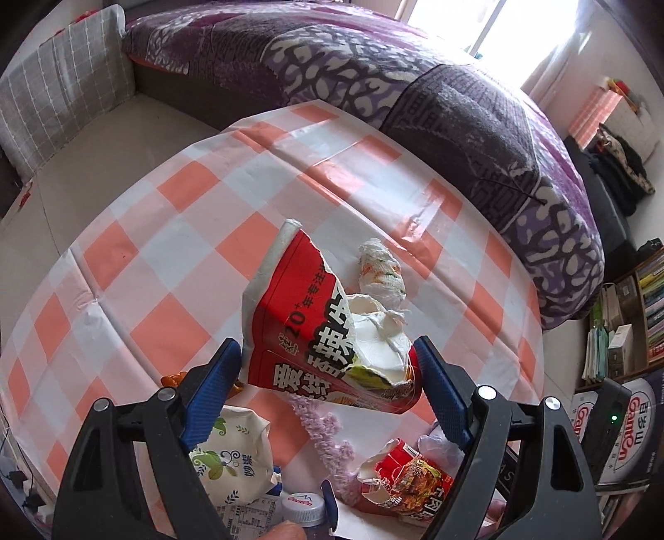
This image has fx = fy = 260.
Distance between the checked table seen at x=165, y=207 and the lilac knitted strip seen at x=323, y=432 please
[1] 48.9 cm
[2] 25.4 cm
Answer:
2
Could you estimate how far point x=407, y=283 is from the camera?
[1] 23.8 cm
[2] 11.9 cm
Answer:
1
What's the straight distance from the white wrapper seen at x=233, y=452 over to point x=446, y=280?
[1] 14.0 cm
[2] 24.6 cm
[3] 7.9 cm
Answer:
2
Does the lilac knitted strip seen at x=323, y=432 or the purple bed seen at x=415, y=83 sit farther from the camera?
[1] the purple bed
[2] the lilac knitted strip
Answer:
1
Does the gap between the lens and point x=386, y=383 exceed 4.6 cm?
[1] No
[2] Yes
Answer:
2
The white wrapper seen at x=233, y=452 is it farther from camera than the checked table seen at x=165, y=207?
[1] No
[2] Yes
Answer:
1
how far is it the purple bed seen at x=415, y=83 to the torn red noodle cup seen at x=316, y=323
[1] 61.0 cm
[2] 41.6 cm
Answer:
2
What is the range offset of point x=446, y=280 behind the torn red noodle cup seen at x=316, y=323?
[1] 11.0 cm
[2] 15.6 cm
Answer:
2
